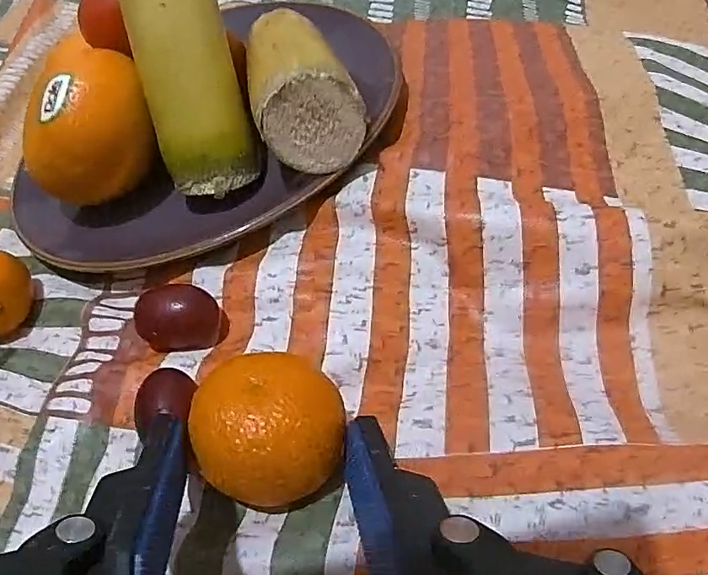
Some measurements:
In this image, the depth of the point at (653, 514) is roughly 10.2 centimeters.
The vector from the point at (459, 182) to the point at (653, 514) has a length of 12.1 centimeters.
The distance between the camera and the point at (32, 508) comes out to 12.4 centimeters.
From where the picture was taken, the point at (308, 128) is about 15.9 centimeters away.
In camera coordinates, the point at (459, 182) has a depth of 17.6 centimeters.
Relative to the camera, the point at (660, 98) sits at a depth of 20.1 centimeters.
